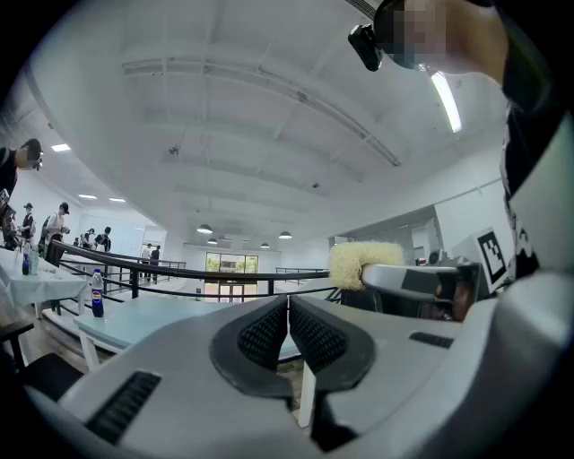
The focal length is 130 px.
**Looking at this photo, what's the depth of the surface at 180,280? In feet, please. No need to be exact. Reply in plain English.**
From the lens, the surface at 180,280 is about 20 feet away.

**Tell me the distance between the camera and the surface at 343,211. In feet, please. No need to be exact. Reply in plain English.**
The surface at 343,211 is at a depth of 16 feet.

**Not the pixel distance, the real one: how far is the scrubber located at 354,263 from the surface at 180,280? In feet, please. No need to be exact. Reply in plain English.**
The real-world distance between the scrubber located at 354,263 and the surface at 180,280 is approximately 29 feet.

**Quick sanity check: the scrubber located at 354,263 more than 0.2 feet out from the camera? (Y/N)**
Y

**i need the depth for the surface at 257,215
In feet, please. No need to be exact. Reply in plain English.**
Seen from the camera, the surface at 257,215 lies at a depth of 21 feet.

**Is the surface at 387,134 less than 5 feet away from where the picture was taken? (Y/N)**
N

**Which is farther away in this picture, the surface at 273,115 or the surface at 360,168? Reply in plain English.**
As for the surface at 273,115 and the surface at 360,168, the farther away is the surface at 360,168.

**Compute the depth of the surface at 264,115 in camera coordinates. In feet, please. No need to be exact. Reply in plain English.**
Measured from the camera, the surface at 264,115 is 7 feet away.

